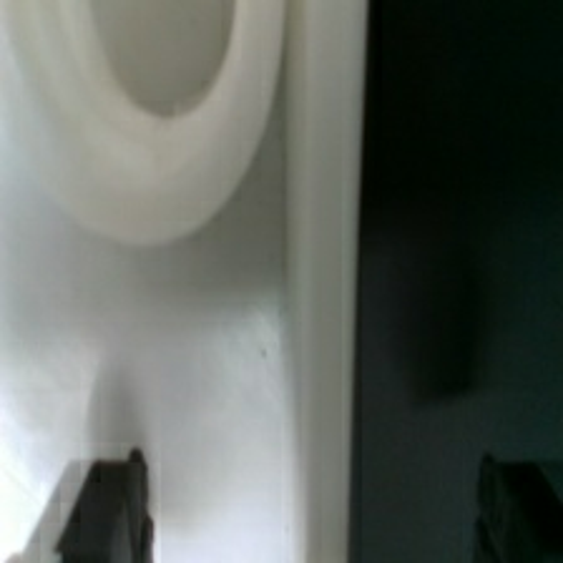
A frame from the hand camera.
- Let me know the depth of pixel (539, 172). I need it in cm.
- approx. 9.0 cm
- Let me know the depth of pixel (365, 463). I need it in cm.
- approx. 10.3 cm
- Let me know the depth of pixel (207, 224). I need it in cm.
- approx. 8.4 cm
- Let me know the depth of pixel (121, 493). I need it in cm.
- approx. 7.5 cm
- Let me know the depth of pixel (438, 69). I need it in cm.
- approx. 8.3 cm
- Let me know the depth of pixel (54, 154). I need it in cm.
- approx. 7.7 cm
